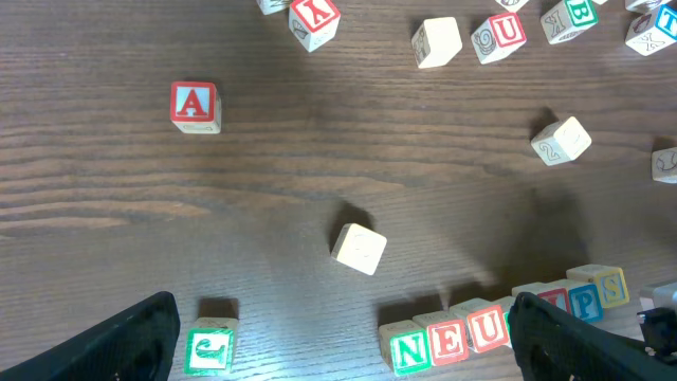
Operator: Which direction, left or right, aligns the end effector with the plain-faced cube at (x=436, y=41)? Reply in plain English.
Robot: To bring the tool in line with the plain-faced cube at (x=436, y=41), nudge it right.
Operator: what move, relative to the hand itself, reaches the block at (x=499, y=37)
Reply in plain English.
Robot: For the tool tip to get to the block at (x=499, y=37), move it 140 mm to the right, 62 mm up and 259 mm forward.
Operator: find the forward offset of the plain-faced cube at (x=436, y=41) from the fingertips along the tool axis
Reply in plain English.
Robot: The remaining forward travel before the fingers are even with the plain-faced cube at (x=436, y=41) is 244 mm.
